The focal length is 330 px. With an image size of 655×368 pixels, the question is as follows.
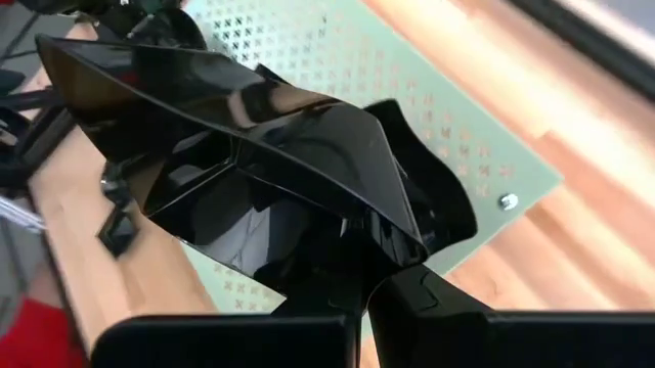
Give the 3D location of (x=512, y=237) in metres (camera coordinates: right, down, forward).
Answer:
(0.170, 0.051, 0.313)

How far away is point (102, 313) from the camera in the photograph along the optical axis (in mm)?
495

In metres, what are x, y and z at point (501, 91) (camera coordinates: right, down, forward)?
(0.172, -0.095, 0.335)

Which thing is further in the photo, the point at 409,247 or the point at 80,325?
the point at 80,325

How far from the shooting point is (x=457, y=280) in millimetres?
325

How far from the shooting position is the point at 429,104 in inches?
8.20

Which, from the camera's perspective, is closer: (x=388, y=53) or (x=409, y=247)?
(x=409, y=247)

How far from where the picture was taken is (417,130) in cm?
20.9

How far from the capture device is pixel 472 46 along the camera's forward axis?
0.353m

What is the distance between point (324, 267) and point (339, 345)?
0.042 metres

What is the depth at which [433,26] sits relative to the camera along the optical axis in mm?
372

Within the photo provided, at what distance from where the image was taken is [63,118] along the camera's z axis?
58.8 centimetres

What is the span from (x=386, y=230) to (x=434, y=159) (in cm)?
9.1

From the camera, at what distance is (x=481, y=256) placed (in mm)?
320

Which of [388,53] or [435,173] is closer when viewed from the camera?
[435,173]

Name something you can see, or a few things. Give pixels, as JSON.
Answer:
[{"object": "glossy black plate", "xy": [236, 134]}]

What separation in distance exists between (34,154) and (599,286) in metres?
0.857

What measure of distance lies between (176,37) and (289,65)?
0.318ft
